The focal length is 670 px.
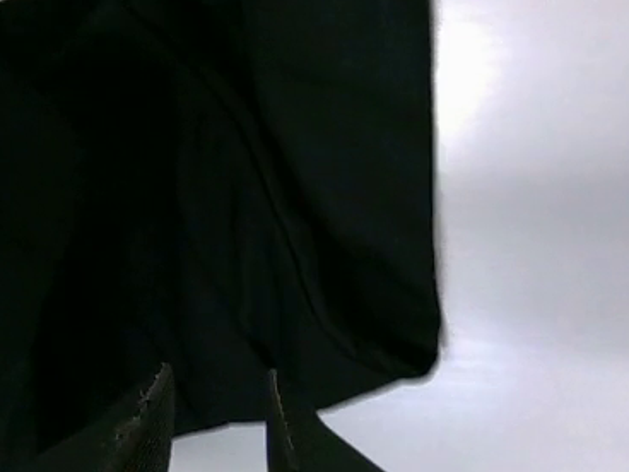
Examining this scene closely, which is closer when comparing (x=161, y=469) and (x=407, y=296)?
(x=161, y=469)

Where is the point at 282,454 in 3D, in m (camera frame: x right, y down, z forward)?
(-0.005, 0.032, 0.097)

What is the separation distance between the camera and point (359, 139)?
24.2cm

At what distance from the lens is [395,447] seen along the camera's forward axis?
289 mm

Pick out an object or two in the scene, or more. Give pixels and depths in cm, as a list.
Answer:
- clothing (111, 165): 27.4 cm

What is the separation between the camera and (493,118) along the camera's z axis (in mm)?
239

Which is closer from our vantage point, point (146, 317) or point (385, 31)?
point (385, 31)

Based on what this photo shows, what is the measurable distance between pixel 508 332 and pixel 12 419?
0.644 ft

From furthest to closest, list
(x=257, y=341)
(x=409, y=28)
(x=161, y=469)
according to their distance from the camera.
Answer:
(x=257, y=341) → (x=409, y=28) → (x=161, y=469)

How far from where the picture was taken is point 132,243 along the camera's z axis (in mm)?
283

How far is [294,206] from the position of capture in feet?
0.83

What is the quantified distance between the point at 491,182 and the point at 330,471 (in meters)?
0.18

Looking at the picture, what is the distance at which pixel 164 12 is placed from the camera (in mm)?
248

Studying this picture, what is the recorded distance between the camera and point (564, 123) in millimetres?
233

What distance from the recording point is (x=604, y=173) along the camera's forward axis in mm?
234

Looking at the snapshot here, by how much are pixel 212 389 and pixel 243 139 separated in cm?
11.1

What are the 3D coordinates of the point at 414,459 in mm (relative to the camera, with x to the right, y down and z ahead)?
(43, 96, 288)

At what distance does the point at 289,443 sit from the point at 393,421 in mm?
198
